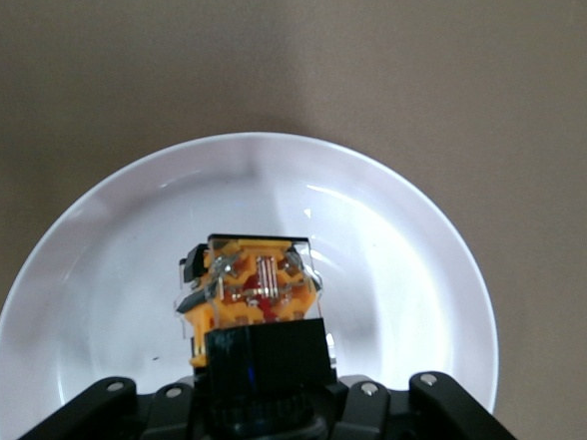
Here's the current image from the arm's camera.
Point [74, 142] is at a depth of 14.3 centimetres.
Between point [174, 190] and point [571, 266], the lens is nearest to point [174, 190].
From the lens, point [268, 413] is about 10.0 centimetres away.
